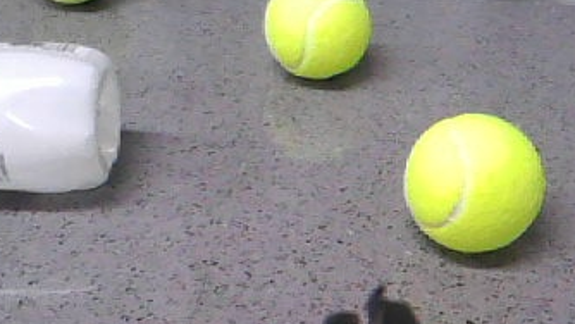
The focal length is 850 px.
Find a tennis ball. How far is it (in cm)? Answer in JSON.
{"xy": [476, 176], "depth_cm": 37.8}
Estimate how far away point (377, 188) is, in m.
0.454
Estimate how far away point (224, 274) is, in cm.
39.2
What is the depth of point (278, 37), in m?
0.521
